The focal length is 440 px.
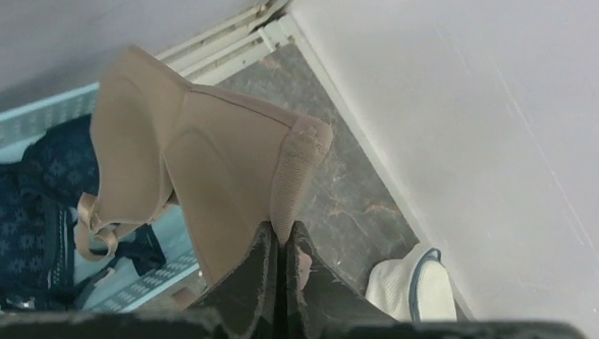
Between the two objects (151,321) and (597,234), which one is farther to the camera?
(597,234)

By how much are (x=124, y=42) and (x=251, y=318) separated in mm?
473

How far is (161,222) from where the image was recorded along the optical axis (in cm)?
51.2

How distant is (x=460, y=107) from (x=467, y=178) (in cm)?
11.4

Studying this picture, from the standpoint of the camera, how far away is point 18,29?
12.52 inches

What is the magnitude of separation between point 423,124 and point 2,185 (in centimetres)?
52.3

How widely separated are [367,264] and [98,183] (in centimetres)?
40.0

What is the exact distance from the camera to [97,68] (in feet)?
1.650

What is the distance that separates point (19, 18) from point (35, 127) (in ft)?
0.543

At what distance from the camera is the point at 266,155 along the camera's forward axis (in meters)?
0.147

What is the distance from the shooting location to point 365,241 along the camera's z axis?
674mm

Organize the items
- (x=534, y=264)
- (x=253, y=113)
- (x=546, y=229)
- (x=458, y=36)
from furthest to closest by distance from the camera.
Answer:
1. (x=534, y=264)
2. (x=546, y=229)
3. (x=458, y=36)
4. (x=253, y=113)

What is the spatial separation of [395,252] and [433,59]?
0.996ft

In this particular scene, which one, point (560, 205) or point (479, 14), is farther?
point (560, 205)

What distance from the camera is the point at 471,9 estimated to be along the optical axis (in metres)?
0.508

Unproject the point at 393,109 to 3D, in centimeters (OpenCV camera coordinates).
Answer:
(13.9, -8.9, 66.0)

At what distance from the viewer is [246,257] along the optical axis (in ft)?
0.361

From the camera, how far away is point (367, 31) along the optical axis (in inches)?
24.36

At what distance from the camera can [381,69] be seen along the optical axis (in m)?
0.637

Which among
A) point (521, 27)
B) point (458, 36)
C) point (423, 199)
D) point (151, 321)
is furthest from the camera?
point (423, 199)

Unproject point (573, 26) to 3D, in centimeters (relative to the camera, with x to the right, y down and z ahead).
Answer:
(27.6, -14.4, 45.0)

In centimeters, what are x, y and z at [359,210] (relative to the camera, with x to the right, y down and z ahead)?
(9.1, 6.3, 67.9)

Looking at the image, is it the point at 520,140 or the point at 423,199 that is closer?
the point at 520,140
